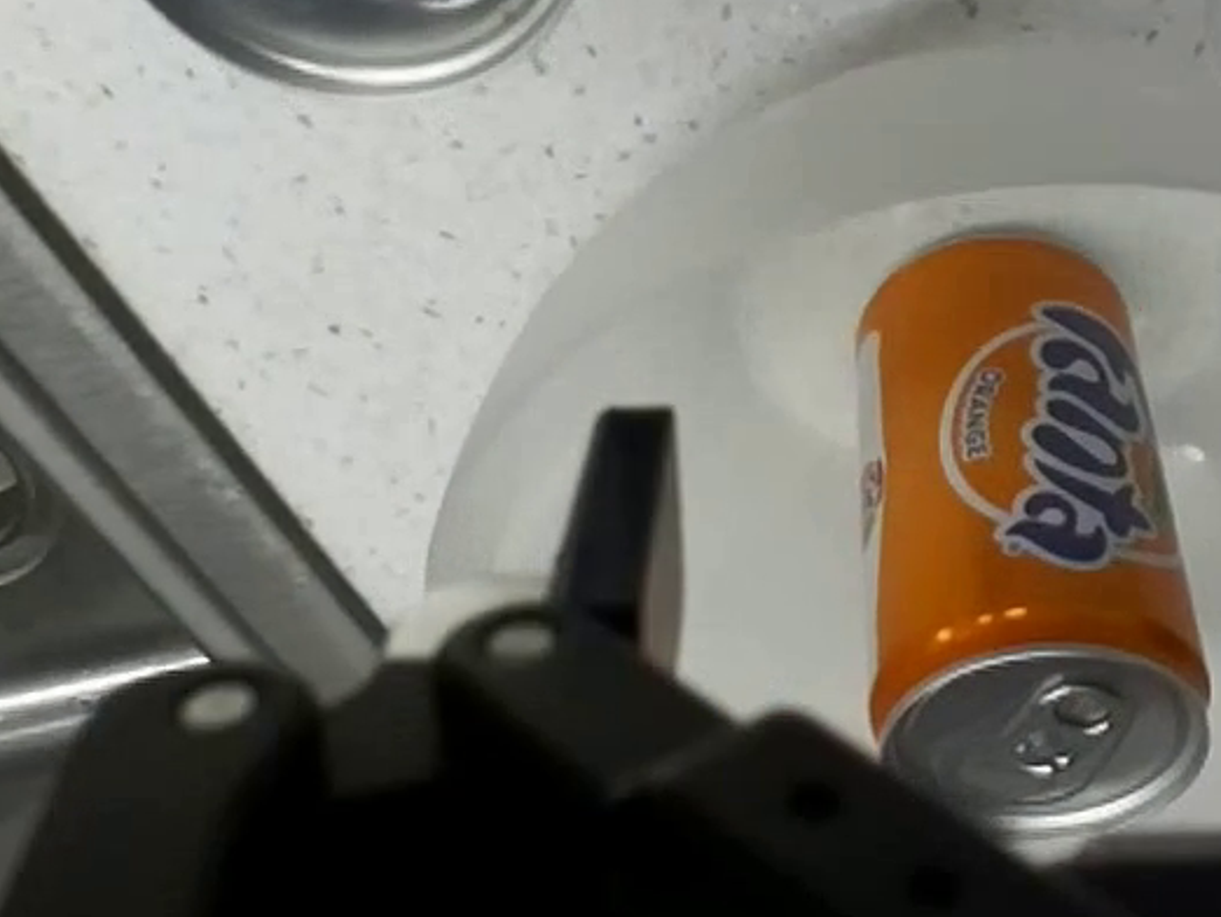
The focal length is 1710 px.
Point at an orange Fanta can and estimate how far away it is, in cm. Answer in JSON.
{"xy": [1023, 506], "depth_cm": 28.4}
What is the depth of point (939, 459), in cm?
29.9
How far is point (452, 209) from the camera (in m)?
0.342
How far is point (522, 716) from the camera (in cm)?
10.4
